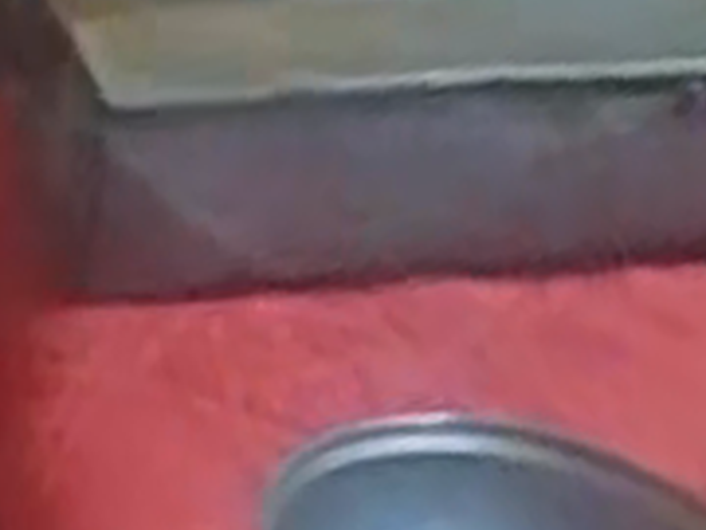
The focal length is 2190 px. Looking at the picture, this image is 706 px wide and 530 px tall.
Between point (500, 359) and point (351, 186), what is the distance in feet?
0.301

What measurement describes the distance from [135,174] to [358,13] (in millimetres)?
220

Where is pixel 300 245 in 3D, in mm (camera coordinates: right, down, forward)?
(-21, -8, 870)

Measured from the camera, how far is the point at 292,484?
64.8 cm

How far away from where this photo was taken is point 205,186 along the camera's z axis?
869mm

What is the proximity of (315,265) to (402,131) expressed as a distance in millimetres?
79

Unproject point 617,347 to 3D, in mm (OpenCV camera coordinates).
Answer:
(93, 29, 780)

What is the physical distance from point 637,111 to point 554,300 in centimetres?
7.5

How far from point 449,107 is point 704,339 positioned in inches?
5.14

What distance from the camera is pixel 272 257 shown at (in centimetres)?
88.7

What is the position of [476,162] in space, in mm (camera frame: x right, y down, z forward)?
(46, -38, 832)

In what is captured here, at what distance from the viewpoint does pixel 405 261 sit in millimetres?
864

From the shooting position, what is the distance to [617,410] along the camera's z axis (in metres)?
0.772

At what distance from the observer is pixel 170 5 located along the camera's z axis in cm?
103.4

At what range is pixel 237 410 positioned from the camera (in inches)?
31.90

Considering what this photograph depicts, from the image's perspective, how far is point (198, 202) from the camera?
88.0 centimetres

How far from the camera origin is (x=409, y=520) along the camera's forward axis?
0.657m
